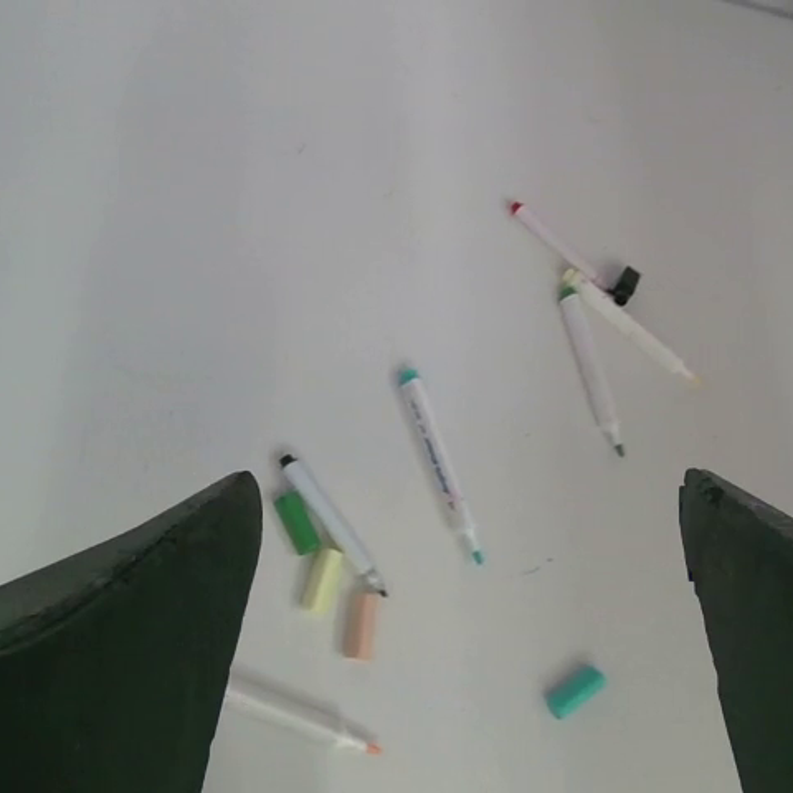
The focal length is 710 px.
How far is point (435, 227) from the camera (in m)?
0.439
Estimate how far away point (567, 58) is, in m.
0.529
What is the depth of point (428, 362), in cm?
40.5
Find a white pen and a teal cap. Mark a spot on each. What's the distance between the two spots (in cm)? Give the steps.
White pen: pixel (296, 471), depth ≈ 35.5 cm
Teal cap: pixel (584, 684), depth ≈ 36.2 cm
Difference in the image plane ≈ 18.2 cm
Depth difference = 36.2 - 35.5 = 0.7 cm
Total distance = √(difference in the image plane² + depth difference²) = √(18.2² + 0.7²) = 18.2 cm
